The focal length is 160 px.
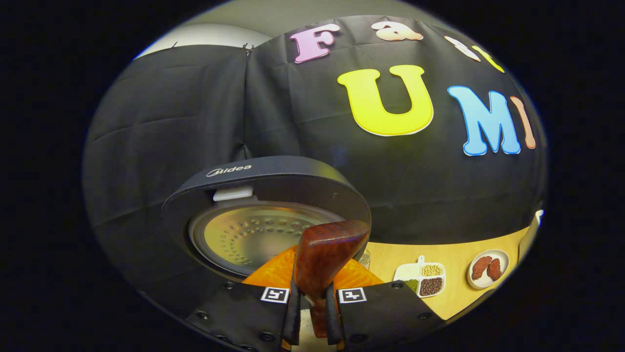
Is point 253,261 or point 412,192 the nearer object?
point 253,261

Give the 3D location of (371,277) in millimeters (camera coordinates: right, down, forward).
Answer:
(39, 75, 81)

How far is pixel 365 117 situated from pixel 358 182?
0.836ft

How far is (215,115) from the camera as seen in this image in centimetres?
58.6

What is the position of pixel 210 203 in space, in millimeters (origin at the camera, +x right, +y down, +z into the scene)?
(-76, 20, 95)

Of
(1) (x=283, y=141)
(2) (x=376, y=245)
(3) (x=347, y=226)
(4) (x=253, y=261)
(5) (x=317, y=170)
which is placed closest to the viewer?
(3) (x=347, y=226)

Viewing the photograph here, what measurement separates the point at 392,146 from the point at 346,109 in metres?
0.215

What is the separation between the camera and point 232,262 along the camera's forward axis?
0.167m

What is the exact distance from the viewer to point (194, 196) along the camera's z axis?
8.6 centimetres

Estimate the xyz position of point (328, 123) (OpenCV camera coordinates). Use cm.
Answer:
(5.1, -22.8, 52.8)

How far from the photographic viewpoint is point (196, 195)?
0.086 m

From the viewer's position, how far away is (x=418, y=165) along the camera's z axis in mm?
427

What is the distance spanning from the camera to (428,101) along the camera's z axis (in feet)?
1.151

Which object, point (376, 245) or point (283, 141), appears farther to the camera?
point (283, 141)

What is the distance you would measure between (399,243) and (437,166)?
0.362m

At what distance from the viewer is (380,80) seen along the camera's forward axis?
40.5cm

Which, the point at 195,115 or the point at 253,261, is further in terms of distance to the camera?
the point at 195,115

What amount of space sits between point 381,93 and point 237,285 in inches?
23.65

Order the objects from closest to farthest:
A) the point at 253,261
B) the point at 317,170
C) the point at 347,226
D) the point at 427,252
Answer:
the point at 347,226 → the point at 317,170 → the point at 253,261 → the point at 427,252

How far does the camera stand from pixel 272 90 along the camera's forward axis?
22.98 inches

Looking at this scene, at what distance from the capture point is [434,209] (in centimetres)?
42.4

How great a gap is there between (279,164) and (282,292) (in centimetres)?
9.0

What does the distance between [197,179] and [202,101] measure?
0.775 m
